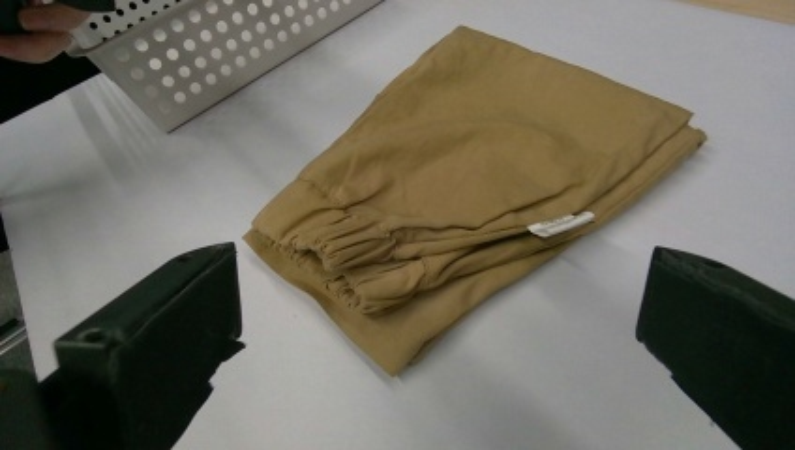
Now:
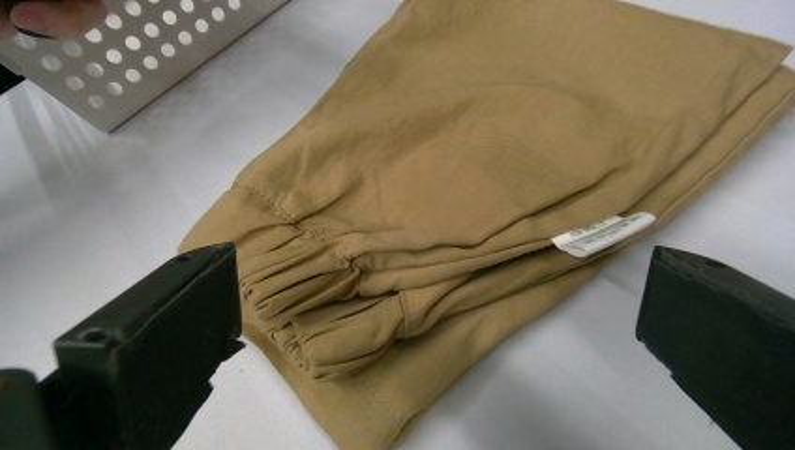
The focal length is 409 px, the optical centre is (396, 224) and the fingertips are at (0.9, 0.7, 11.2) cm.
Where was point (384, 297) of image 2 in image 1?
[410, 261]
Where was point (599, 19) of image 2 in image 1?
[569, 80]
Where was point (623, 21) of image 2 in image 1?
[586, 83]
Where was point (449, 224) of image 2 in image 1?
[457, 214]
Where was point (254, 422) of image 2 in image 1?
[306, 350]
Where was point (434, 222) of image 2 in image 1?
[445, 212]
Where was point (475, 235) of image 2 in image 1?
[476, 221]
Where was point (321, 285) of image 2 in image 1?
[369, 248]
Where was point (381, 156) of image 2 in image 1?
[408, 165]
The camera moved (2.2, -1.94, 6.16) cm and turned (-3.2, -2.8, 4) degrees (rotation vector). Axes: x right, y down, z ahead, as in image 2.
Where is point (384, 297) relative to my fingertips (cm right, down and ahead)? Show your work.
Match in image 1: (410, 261)
Lens distortion: small
Corrected for the turn = (410, 261) rotated by (3.2, 2.8, -4) degrees = (432, 236)
Shift in y = 236 - 297 = -61 px
Pixels from centre = 236 - 224 = 12 px
Depth = (focal length · move down - pixels from centre · move ahead) / shift = (409 · (-1.94) - 12 · 6.16) / (-61) = (-793.46 - 73.92) / (-61) = -867.38 / (-61) = 14.2 cm
Right of the camera = (x - centre x) · depth / focal length = (384 - 396) · 14.2 / 409 = -0.4 cm
Down from the camera = (y - centre y) · depth / focal length = (297 - 224) · 14.2 / 409 = 2.5 cm
From the fingertips = (right, down, depth) - fingertips = (-0.4, 2.5, 14.2) - (0.9, 0.7, 11.2) = (-1.3, 1.8, 3.0) cm
Would the fingertips close on that exact spot? no
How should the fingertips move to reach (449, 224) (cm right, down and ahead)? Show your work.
Match in image 1: (457, 214)
Lens distortion: small
Corrected for the turn = (457, 214) rotated by (3.2, 2.8, -4) degrees = (476, 186)
Shift in y = 186 - 224 = -38 px
Pixels from centre = 186 - 224 = -38 px
Depth = (focal length · move down - pixels from centre · move ahead) / shift = (409 · (-1.94) - (-38) · 6.16) / (-38) = (-793.46 - (-234.08)) / (-38) = -559.38 / (-38) = 14.7 cm
Right of the camera = (x - centre x) · depth / focal length = (449 - 396) · 14.7 / 409 = 1.9 cm
Down from the camera = (y - centre y) · depth / focal length = (224 - 224) · 14.7 / 409 = 0.0 cm
From the fingertips = (right, down, depth) - fingertips = (1.9, 0.0, 14.7) - (0.9, 0.7, 11.2) = (1.0, -0.7, 3.5) cm
Would the fingertips close on that exact spot? no
